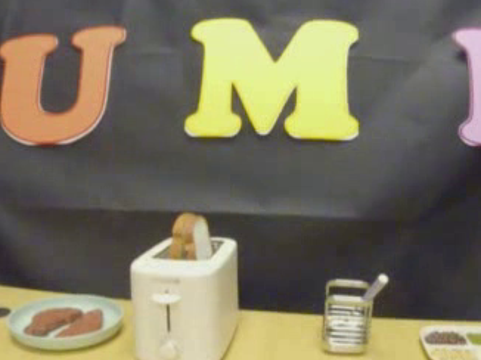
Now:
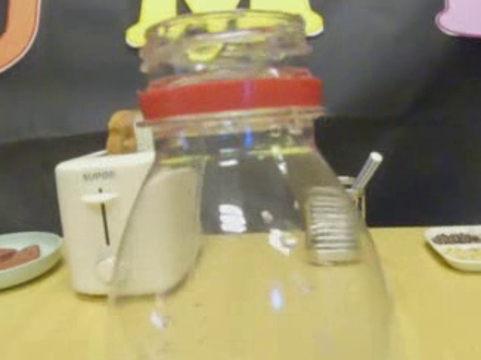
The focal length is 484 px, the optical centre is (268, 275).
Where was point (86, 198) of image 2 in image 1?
[155, 297]
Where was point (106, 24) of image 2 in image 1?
[168, 109]
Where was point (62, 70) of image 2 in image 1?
[126, 147]
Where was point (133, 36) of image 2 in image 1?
[191, 125]
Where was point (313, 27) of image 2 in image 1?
[349, 132]
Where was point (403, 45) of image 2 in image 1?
[428, 152]
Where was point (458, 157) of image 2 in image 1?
[465, 254]
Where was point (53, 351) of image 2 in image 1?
out of view
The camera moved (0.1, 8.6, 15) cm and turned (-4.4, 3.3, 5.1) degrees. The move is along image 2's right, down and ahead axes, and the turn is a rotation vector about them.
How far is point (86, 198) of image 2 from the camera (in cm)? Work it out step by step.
Same point in image 1: (155, 297)
Lens distortion: too large to triangulate
Estimated depth ≈ 44.4 cm
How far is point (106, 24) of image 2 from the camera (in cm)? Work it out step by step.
Same point in image 1: (168, 109)
Lens distortion: too large to triangulate
Estimated depth ≈ 72.7 cm
